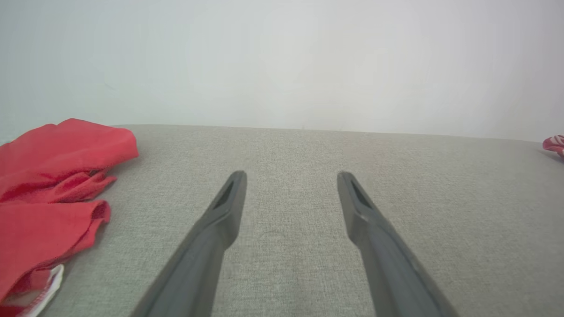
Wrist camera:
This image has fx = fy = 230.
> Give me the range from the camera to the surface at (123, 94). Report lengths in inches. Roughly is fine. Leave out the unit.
21
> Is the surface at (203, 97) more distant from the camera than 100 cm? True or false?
False.
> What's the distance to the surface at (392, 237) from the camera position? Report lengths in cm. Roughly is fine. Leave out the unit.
7
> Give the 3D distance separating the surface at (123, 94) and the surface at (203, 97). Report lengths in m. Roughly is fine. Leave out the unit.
0.19
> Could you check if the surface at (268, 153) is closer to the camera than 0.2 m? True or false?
False.
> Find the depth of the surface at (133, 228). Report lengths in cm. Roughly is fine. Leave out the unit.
20
